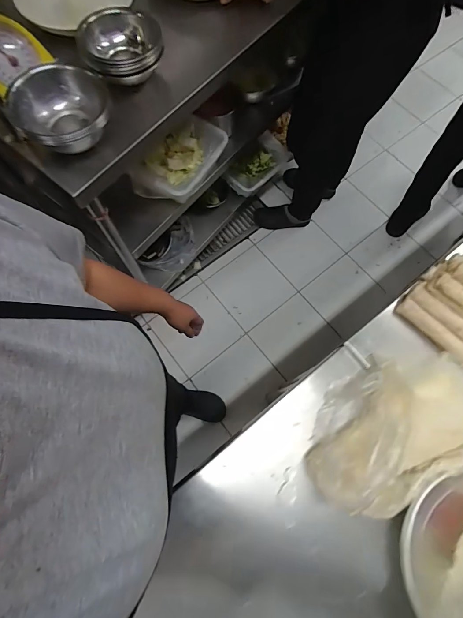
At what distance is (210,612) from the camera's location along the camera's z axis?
38.6cm

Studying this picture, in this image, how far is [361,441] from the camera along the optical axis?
16.04 inches

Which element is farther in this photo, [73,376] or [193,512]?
[193,512]

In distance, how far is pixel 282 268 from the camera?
1532 millimetres

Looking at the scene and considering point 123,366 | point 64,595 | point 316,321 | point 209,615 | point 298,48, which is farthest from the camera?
point 316,321

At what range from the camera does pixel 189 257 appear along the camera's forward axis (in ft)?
4.34

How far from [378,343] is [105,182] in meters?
0.59

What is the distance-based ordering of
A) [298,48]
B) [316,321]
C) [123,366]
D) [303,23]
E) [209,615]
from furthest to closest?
[316,321] → [298,48] → [303,23] → [209,615] → [123,366]

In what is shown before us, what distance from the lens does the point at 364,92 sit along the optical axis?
1.19 meters

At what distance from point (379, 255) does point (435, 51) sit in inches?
63.12

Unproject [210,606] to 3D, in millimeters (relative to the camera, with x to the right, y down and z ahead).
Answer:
(-24, 349, 391)

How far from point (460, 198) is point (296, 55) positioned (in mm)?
1197

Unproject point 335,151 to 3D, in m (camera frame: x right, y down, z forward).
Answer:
(0.475, -0.721, 1.479)

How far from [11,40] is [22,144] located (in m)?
0.20

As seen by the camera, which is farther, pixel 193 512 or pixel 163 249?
pixel 163 249

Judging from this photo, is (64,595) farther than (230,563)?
No

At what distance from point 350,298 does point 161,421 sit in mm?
1331

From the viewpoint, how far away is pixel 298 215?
1.54m

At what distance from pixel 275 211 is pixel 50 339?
1506 millimetres

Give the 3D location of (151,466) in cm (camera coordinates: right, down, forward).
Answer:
(-6.2, 12.2, 25.5)

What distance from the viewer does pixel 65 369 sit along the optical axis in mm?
213

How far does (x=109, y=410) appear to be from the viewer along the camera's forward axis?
0.24m

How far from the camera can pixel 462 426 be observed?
436mm
